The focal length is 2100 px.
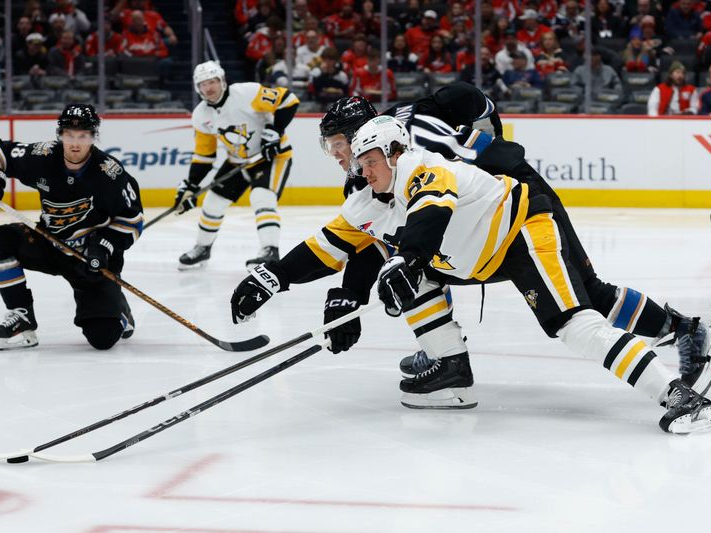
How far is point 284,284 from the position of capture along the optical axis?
6036 mm

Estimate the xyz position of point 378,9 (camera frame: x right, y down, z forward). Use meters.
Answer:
(0.19, -2.12, 17.32)

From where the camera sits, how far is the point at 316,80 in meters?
17.1

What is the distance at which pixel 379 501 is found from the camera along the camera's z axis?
4516mm

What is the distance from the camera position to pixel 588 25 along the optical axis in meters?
16.8

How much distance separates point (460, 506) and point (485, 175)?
1375 mm

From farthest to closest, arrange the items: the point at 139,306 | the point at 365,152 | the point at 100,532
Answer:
the point at 139,306 → the point at 365,152 → the point at 100,532

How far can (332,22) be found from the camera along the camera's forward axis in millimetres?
17842

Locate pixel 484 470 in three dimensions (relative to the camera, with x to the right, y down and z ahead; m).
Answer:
(0.30, 0.48, 4.91)

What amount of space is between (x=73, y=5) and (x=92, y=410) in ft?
37.5

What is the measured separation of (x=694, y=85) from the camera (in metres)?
16.5

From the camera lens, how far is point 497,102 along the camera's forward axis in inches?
661

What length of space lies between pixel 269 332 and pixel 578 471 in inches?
138

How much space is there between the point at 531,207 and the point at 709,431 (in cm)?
79

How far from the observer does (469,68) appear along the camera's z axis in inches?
670

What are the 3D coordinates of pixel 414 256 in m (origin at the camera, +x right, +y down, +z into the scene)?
(0.14, -0.02, 5.11)

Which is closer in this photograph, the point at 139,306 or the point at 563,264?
the point at 563,264

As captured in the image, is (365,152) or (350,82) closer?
(365,152)

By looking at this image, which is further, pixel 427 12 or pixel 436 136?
pixel 427 12

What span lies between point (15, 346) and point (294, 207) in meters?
9.31

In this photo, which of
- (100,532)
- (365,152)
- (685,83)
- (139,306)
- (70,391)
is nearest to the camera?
(100,532)

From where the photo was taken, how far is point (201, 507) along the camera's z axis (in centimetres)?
445

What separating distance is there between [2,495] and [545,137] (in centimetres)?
1225
